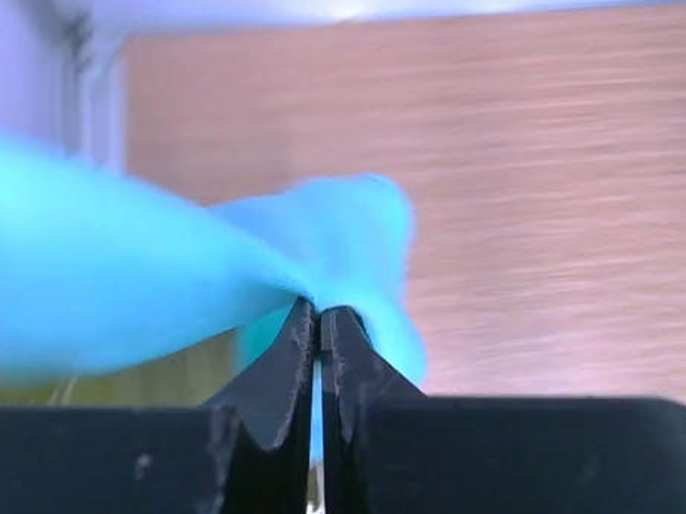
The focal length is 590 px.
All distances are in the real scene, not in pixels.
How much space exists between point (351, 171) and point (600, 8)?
1.109 ft

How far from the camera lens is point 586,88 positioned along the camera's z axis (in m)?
0.617

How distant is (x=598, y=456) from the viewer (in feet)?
0.109

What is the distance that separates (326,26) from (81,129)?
0.892 ft

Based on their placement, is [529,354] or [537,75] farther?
[537,75]

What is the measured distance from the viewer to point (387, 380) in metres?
0.092

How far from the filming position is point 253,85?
0.589 m

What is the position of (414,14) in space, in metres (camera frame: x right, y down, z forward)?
(0.077, -0.261, 0.620)

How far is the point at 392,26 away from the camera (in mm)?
613

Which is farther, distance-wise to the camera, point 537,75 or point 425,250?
point 537,75

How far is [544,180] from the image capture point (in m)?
0.596

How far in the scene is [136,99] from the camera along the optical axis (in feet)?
1.894

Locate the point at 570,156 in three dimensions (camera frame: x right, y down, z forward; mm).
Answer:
(234, -104, 603)

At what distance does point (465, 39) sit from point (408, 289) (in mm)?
275

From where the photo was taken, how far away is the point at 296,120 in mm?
587

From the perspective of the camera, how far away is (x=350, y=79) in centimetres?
59.9

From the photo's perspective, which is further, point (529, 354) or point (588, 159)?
point (588, 159)

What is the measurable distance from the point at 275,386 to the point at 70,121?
580mm

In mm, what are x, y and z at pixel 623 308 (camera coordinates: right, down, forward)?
(276, 50, 580)

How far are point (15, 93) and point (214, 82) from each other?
0.181m

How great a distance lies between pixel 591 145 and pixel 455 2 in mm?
211
